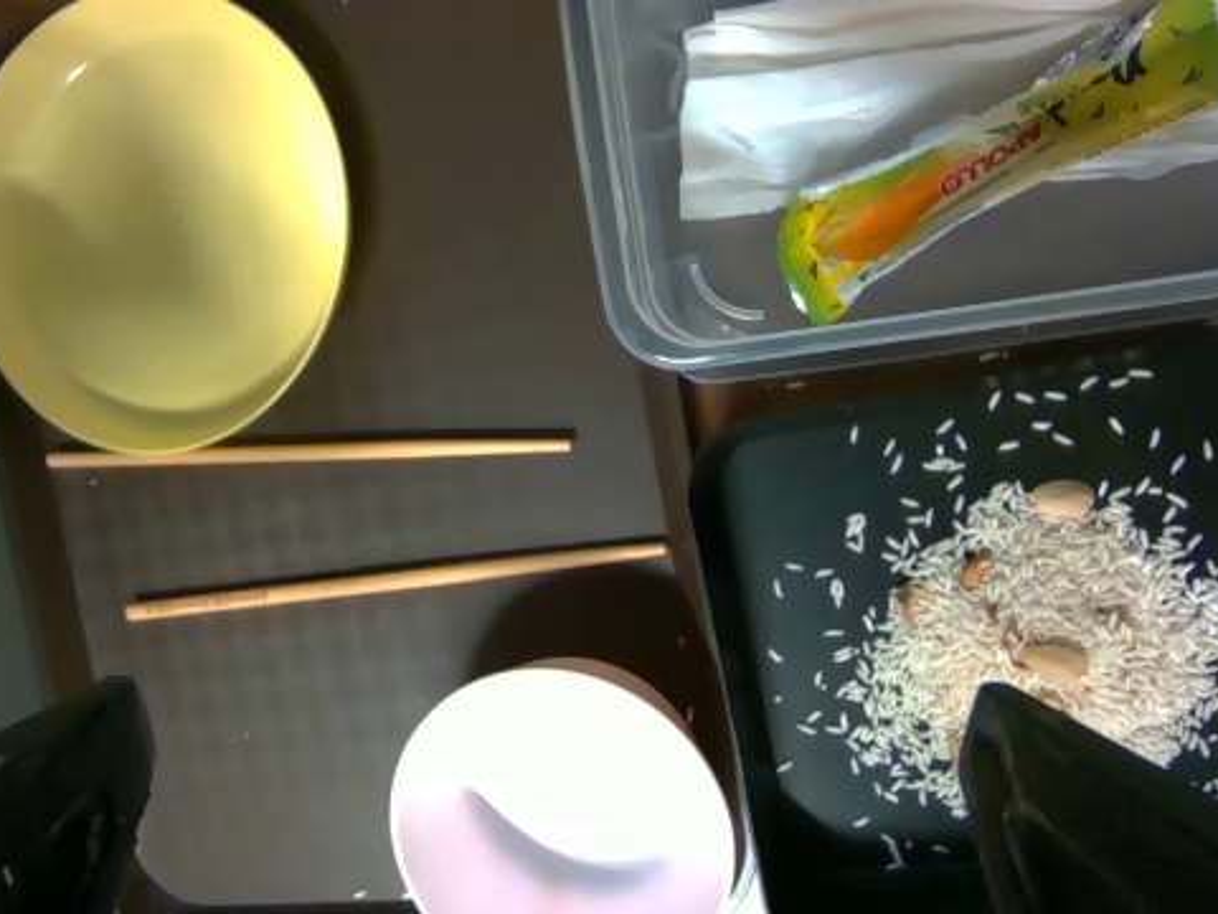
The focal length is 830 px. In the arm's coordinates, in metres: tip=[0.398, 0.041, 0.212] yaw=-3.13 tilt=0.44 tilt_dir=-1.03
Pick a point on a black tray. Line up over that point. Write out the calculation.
Black tray: pixel (782, 511)
Where the gripper would land: (683, 517)
Error right in the picture ~ 0.035 m
Error up in the picture ~ 0.003 m
Picture right, in the arm's axes = (cos(yaw), sin(yaw)) = (cos(-3.13), sin(-3.13)) = (-1.000, -0.012)
Picture up, in the arm's axes = (-sin(yaw), cos(yaw)) = (0.012, -1.000)
Move = error right * picture right + error up * picture up = 0.035 * (-1.000, -0.012) + 0.003 * (0.012, -1.000) = (-0.035, -0.003) m
New position = tip + move = (0.398, 0.041) + (-0.035, -0.003) = (0.363, 0.038) m
Distance to move = sqrt((-0.035)**2 + (-0.003)**2) = 0.035 m
Lined up before moving (within 0.02 m)? 0.035 >= 0.02, so no
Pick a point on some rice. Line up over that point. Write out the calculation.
Rice: pixel (1036, 610)
Where the gripper would land: (683, 517)
Error right in the picture ~ 0.120 m
Error up in the picture ~ -0.028 m
Picture right, in the arm's axes = (cos(yaw), sin(yaw)) = (cos(-3.13), sin(-3.13)) = (-1.000, -0.012)
Picture up, in the arm's axes = (-sin(yaw), cos(yaw)) = (0.012, -1.000)
Move = error right * picture right + error up * picture up = 0.120 * (-1.000, -0.012) + (-0.028) * (0.012, -1.000) = (-0.120, 0.027) m
New position = tip + move = (0.398, 0.041) + (-0.120, 0.027) = (0.278, 0.068) m
Distance to move = sqrt((-0.120)**2 + 0.027**2) = 0.123 m
Lined up before moving (within 0.02 m)? 0.123 >= 0.02, so no
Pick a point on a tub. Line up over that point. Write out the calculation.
Tub: pixel (630, 255)
Where the gripper would land: (683, 517)
Error right in the picture ~ -0.008 m
Error up in the picture ~ 0.079 m
Picture right, in the arm's axes = (cos(yaw), sin(yaw)) = (cos(-3.13), sin(-3.13)) = (-1.000, -0.012)
Picture up, in the arm's axes = (-sin(yaw), cos(yaw)) = (0.012, -1.000)
Move = error right * picture right + error up * picture up = -0.008 * (-1.000, -0.012) + 0.079 * (0.012, -1.000) = (0.009, -0.079) m
New position = tip + move = (0.398, 0.041) + (0.009, -0.079) = (0.407, -0.038) m
Distance to move = sqrt(0.009**2 + (-0.079)**2) = 0.080 m
Lined up before moving (within 0.02 m)? 0.080 >= 0.02, so no
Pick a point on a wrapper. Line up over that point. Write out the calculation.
Wrapper: pixel (985, 153)
Where the gripper would land: (683, 517)
Error right in the picture ~ 0.090 m
Error up in the picture ~ 0.117 m
Picture right, in the arm's axes = (cos(yaw), sin(yaw)) = (cos(-3.13), sin(-3.13)) = (-1.000, -0.012)
Picture up, in the arm's axes = (-sin(yaw), cos(yaw)) = (0.012, -1.000)
Move = error right * picture right + error up * picture up = 0.090 * (-1.000, -0.012) + 0.117 * (0.012, -1.000) = (-0.089, -0.118) m
New position = tip + move = (0.398, 0.041) + (-0.089, -0.118) = (0.309, -0.077) m
Distance to move = sqrt((-0.089)**2 + (-0.118)**2) = 0.148 m
Lined up before moving (within 0.02 m)? 0.148 >= 0.02, so no
